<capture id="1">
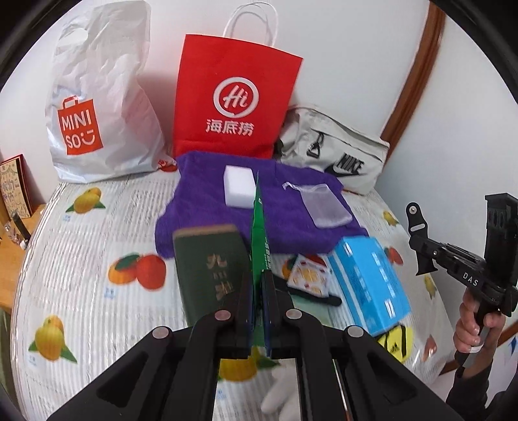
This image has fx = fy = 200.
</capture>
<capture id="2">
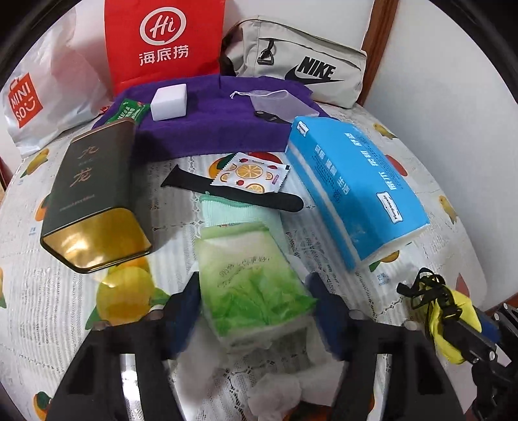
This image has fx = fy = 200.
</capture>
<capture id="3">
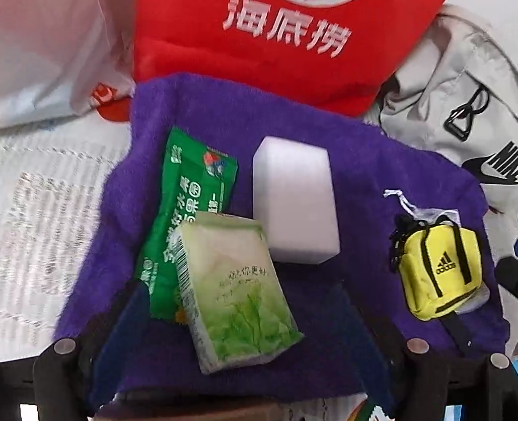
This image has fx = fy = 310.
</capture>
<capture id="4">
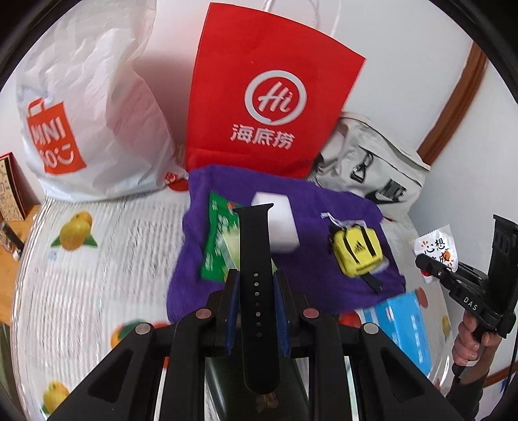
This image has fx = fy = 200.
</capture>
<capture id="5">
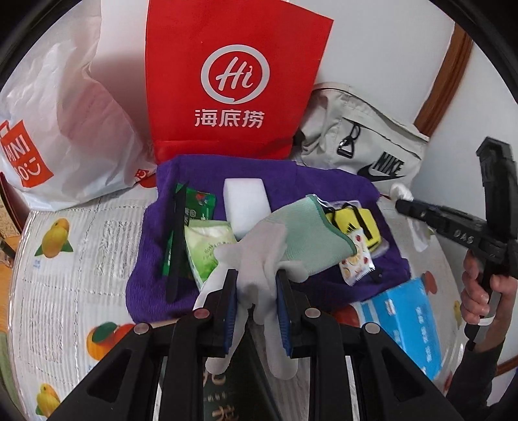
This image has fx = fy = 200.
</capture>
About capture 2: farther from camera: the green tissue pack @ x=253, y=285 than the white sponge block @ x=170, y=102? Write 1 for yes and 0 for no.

0

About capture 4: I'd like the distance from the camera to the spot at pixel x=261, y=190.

30.1 cm.

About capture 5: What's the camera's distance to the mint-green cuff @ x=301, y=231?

16.0 cm.

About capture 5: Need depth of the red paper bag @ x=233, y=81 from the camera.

19.8 cm.

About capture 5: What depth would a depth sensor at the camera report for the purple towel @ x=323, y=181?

30.3 cm.

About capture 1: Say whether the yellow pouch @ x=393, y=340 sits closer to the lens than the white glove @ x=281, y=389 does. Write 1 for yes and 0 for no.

0

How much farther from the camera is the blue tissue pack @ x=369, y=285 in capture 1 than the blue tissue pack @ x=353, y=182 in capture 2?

10.1 cm.

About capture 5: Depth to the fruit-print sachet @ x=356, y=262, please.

23.0 cm.

